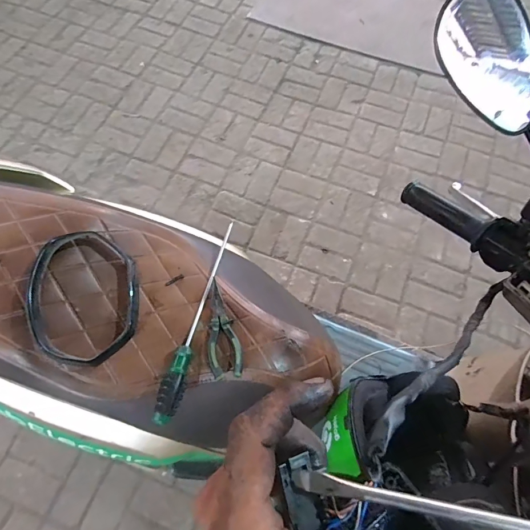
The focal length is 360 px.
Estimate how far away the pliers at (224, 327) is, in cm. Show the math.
Edges: (214, 280), (220, 378)
Physical span across the line of sight ≈ 14.9 cm
Span in pixels = √((220 - 214)² + (378 - 280)²) = 98 px
Distance from the camera = focal length · physical span / span in pixels = 360 · 14.9 / 98 = 54.7 cm
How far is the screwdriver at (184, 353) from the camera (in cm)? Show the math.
Edges: (230, 221), (172, 416)
Physical span across the line of sight ≈ 32.4 cm
Span in pixels = √((230 - 172)² + (416 - 221)²) = 203 px
Distance from the camera = focal length · physical span / span in pixels = 360 · 32.4 / 203 = 57.5 cm
